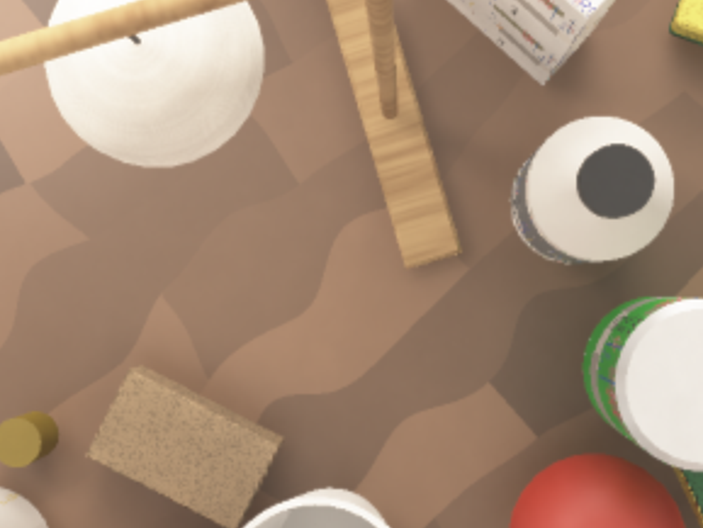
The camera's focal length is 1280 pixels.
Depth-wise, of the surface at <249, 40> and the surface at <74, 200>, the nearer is the surface at <249, 40>.
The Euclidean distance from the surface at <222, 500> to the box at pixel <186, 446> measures 3 centimeters.
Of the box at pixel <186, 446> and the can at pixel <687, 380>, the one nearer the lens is the can.
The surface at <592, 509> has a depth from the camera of 59 centimeters.
